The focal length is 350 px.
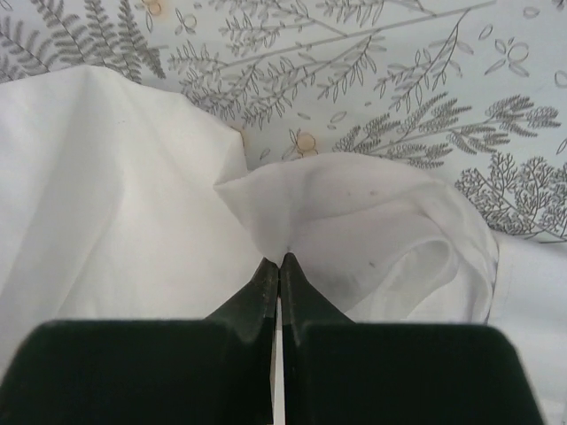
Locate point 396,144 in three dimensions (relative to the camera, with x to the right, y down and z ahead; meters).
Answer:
(0.059, -0.038, 0.183)

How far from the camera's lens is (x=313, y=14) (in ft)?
0.544

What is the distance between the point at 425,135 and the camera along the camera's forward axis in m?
0.178

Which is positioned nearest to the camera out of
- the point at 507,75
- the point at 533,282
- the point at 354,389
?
the point at 354,389

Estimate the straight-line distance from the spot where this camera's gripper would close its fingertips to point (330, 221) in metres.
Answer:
0.035

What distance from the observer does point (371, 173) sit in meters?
0.169

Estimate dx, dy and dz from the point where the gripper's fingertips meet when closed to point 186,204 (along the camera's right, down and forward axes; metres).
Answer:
(-0.054, -0.026, 0.047)

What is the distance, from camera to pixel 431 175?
0.570 ft

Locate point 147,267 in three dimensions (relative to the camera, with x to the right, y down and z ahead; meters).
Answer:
(-0.082, 0.031, 0.209)

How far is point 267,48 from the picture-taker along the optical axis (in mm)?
175

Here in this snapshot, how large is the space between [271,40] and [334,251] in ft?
0.358

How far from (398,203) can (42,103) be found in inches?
7.84

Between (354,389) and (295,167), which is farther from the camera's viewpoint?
(295,167)

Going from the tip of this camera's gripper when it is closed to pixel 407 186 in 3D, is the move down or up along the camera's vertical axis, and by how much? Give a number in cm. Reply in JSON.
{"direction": "up", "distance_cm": 3.4}

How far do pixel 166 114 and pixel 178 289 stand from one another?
4.01 inches

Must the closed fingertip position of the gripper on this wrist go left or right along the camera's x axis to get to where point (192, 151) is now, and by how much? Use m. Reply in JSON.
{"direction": "left", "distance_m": 0.047}

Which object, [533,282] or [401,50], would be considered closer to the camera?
[401,50]

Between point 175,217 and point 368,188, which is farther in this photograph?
point 175,217

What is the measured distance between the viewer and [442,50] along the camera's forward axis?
0.162 metres

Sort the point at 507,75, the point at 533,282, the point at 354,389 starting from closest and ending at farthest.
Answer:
the point at 354,389, the point at 507,75, the point at 533,282

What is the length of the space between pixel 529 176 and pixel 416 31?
0.093m

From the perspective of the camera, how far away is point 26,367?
0.031 meters

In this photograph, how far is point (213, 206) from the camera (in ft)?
0.635

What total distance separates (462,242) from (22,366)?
7.25 inches

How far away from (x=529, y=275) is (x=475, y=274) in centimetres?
3.3

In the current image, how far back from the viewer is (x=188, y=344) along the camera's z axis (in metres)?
0.032

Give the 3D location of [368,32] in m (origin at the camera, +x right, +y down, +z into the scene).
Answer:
(0.041, -0.088, 0.164)
